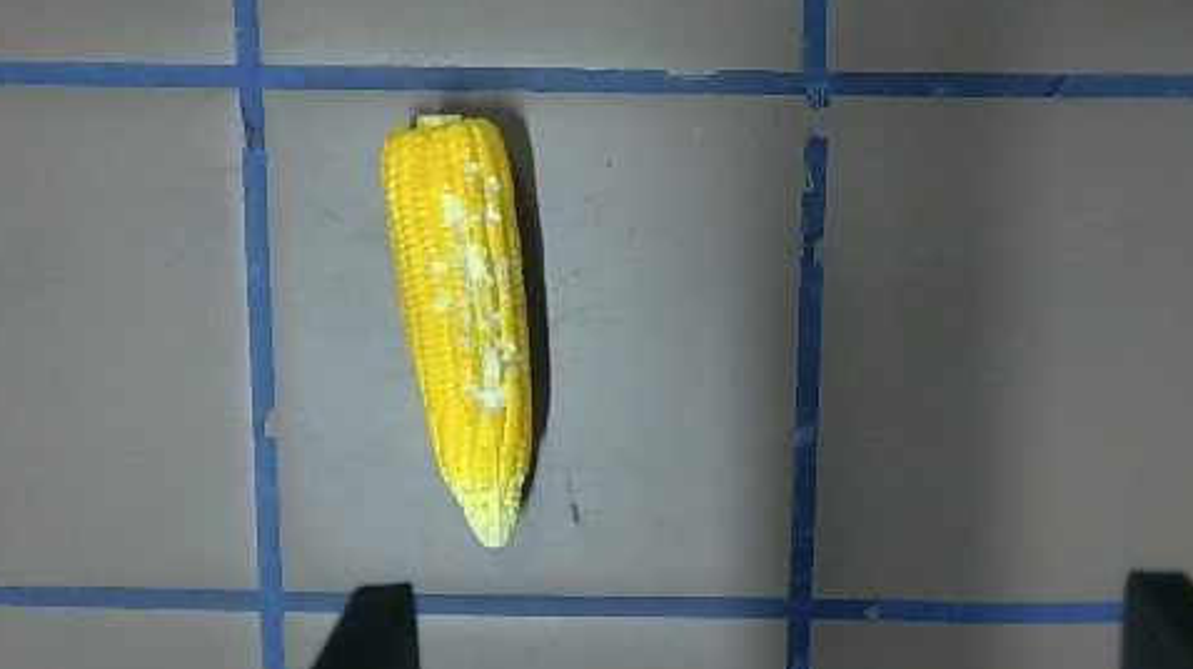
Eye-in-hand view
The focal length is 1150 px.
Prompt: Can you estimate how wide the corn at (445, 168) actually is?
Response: 4.9 cm.

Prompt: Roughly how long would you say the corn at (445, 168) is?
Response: 18.8 cm.

